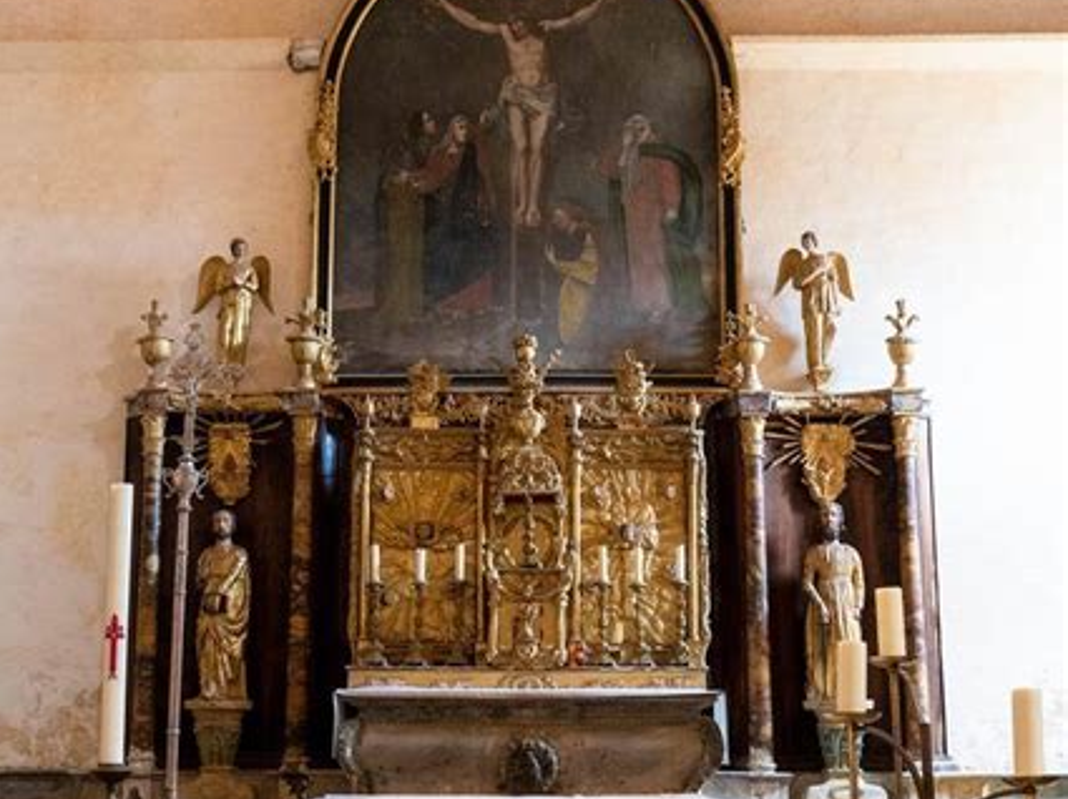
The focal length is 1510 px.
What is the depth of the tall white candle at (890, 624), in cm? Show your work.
Opposite edges: (888, 586), (892, 661)
Actual size ≈ 22.4 cm
Size in the image = √((892 − 888)² + (661 − 586)²) = 75 px
Distance from the camera = focal length × actual size / size in the image = 1510 × 22.4 / 75 = 451.0 cm
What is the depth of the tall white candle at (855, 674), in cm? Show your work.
Opposite edges: (852, 640), (852, 718)
Actual size ≈ 23.3 cm
Size in the image = 718 − 640 = 78 px
Distance from the camera = focal length × actual size / size in the image = 1510 × 23.3 / 78 = 451.1 cm
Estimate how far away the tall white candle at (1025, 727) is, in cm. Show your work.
Opposite edges: (1026, 687), (1028, 778)
Actual size ≈ 25.5 cm
Size in the image = √((1028 − 1026)² + (778 − 687)²) = 91 px
Distance from the camera = focal length × actual size / size in the image = 1510 × 25.5 / 91 = 423.1 cm
